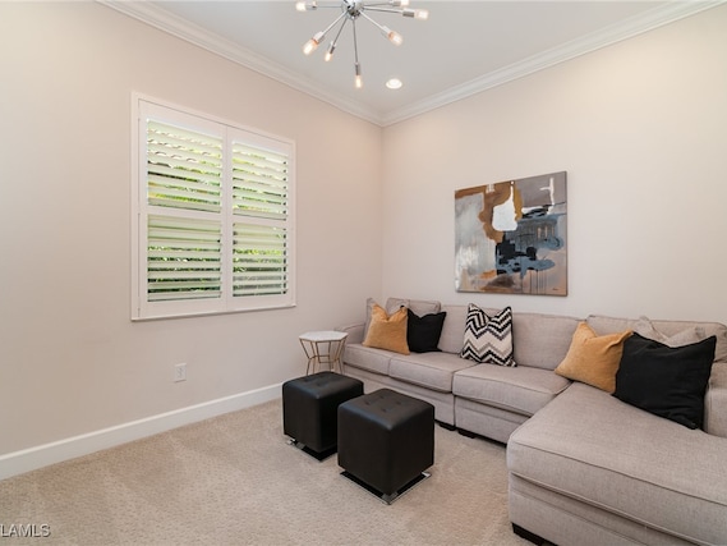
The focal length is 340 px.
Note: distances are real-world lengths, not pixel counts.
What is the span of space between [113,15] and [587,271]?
4082 mm

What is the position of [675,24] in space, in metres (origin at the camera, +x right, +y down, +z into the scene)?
(2.28, -1.81, 2.47)

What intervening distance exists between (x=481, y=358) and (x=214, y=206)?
2621mm

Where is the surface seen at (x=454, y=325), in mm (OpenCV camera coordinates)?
(889, 511, 3337)

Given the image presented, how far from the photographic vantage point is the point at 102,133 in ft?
7.97

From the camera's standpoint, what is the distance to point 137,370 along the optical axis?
8.50 feet

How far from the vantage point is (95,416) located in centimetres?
240

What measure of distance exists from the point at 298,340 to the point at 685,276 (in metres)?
3.28

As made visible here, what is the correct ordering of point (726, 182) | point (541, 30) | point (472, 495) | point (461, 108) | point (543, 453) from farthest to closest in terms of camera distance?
point (461, 108)
point (541, 30)
point (726, 182)
point (472, 495)
point (543, 453)

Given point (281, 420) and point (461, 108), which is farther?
point (461, 108)

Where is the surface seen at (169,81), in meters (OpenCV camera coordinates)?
(-1.52, -1.50, 2.73)

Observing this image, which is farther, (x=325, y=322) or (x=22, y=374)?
(x=325, y=322)

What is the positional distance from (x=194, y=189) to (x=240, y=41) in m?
1.36

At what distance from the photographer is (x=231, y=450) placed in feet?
7.90

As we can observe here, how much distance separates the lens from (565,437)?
5.08ft

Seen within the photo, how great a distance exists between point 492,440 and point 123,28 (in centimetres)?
400

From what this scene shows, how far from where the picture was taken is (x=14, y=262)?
212cm

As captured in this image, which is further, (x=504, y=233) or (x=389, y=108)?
(x=389, y=108)

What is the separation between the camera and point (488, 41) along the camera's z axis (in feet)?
9.54

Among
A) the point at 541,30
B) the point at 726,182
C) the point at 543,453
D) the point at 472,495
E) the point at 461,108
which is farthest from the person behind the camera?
the point at 461,108

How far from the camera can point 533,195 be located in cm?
312

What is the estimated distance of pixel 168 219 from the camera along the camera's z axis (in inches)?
107

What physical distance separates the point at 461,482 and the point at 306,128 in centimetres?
340
